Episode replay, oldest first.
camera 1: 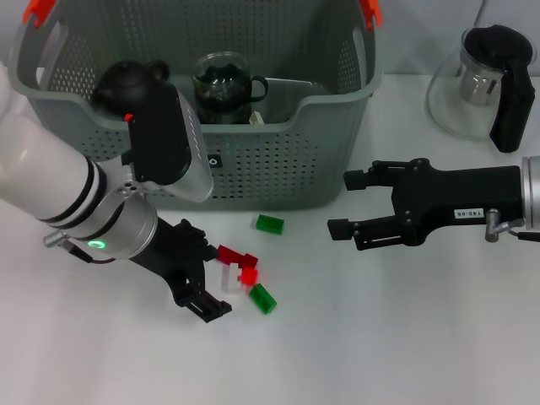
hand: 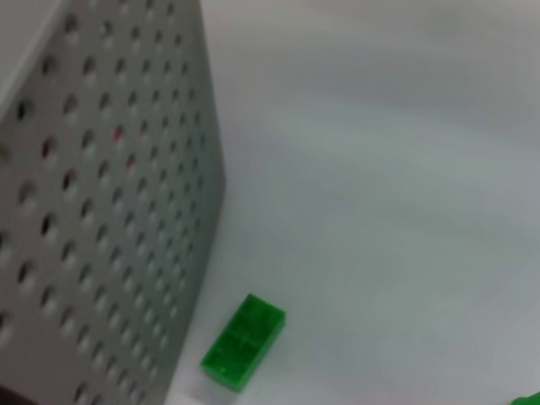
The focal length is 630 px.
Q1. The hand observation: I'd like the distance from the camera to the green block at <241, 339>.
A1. 8.8 inches.

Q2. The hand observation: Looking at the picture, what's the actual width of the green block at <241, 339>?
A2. 0.7 inches.

